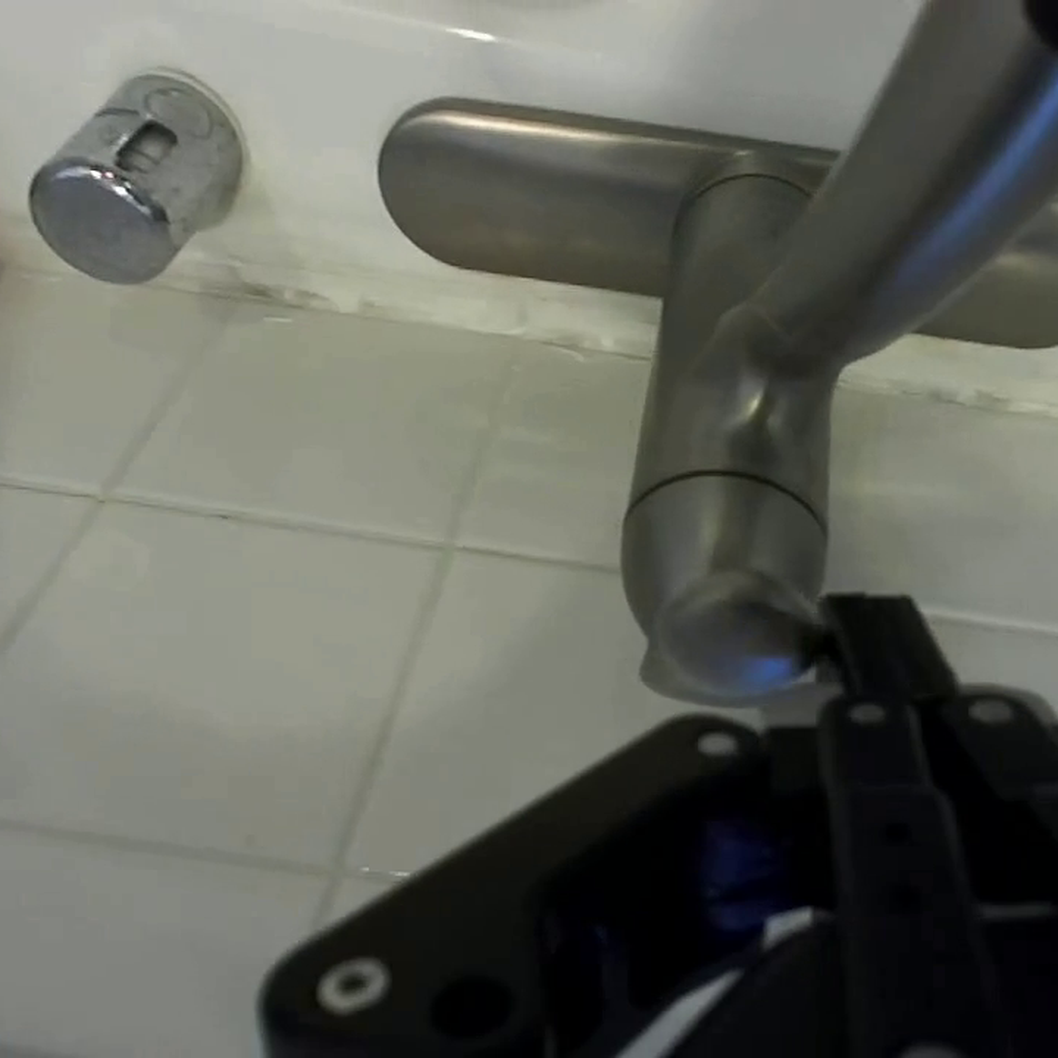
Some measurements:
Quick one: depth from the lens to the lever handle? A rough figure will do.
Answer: 237 mm
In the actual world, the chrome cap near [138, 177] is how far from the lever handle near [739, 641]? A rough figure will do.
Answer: 240 mm
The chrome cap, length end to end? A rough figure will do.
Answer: 75 mm
